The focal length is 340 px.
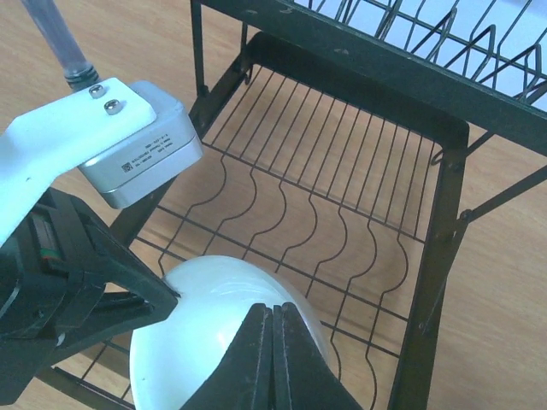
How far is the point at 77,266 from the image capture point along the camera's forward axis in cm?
10.8

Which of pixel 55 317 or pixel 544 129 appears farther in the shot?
pixel 544 129

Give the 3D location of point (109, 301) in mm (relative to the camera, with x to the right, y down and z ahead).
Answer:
(-85, 52, 176)

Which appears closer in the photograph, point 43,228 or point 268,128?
point 43,228

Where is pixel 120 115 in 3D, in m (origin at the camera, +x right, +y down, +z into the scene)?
(-0.050, -0.029, 0.112)

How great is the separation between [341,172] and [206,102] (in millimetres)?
180

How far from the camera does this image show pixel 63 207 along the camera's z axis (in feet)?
0.47

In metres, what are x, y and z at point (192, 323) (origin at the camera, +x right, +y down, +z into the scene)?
(-0.047, 0.073, 0.202)

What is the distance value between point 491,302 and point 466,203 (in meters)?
0.12

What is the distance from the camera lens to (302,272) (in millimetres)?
354

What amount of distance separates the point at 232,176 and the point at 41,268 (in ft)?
0.97

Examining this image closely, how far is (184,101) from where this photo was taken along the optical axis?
0.43 metres

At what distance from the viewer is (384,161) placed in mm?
429

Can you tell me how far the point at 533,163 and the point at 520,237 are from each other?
13.3 centimetres

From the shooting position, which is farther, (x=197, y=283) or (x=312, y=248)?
(x=312, y=248)

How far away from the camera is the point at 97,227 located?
0.15 metres

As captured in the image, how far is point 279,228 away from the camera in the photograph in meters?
0.37

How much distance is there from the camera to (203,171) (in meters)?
0.39

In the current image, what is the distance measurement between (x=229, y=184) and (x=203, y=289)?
0.20m

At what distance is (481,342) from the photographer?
0.35 m

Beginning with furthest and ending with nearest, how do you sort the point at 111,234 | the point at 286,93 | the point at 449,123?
the point at 286,93 > the point at 449,123 > the point at 111,234

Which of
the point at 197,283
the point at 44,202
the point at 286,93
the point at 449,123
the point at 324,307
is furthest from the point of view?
the point at 286,93

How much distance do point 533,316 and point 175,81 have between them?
0.51 m
